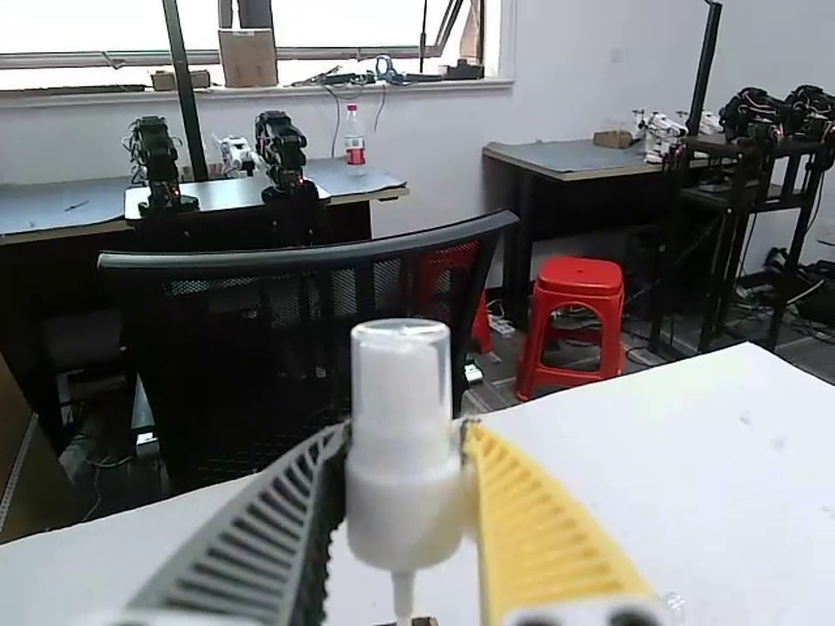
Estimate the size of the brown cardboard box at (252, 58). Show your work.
Physical size ≈ 15.0 cm
Opposite edges: (222, 58), (274, 58)
Apparent size = 274 - 222 = 52 px
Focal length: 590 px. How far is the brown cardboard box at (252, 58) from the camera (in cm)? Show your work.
Depth = focal length × physical size / apparent size = 590 × 15.0 / 52 = 170.2 cm
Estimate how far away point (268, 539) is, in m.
0.09
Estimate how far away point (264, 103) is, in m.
1.83
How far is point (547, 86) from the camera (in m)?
2.23
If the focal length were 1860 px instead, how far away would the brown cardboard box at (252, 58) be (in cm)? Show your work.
Depth = focal length × physical size / apparent size = 1860 × 15.0 / 52 = 536.5 cm
